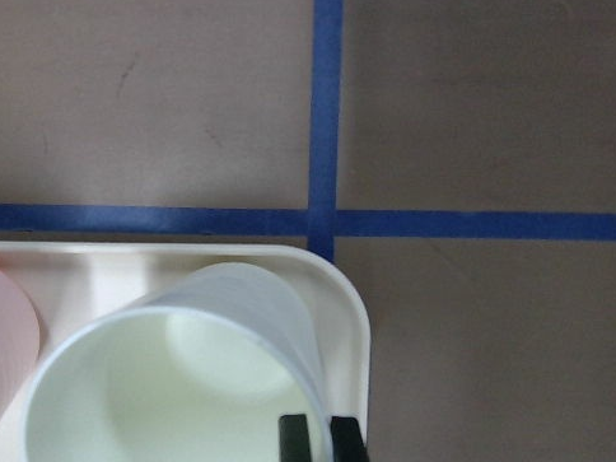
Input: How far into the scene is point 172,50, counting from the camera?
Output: About 20 centimetres.
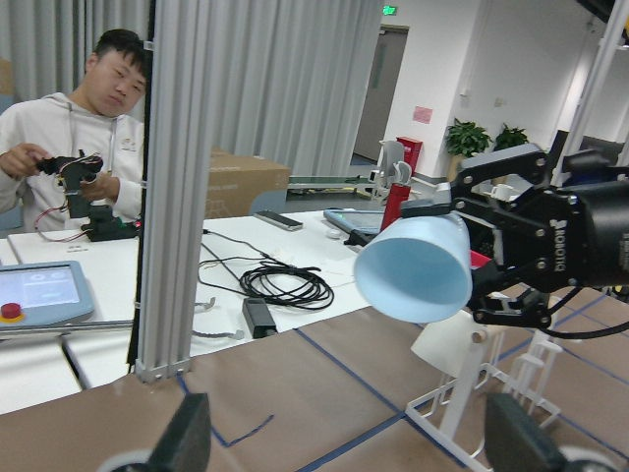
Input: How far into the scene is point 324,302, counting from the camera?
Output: About 107 centimetres.
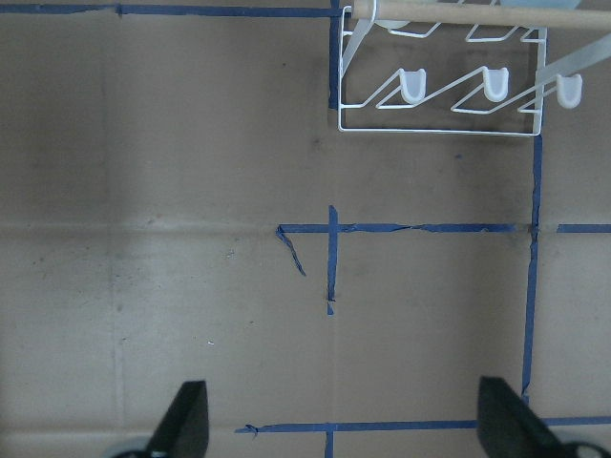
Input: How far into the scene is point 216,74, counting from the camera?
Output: About 49 centimetres.
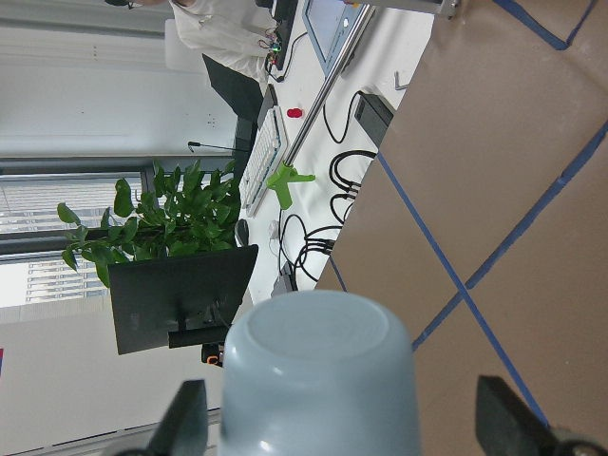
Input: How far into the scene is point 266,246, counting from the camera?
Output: About 140 centimetres.
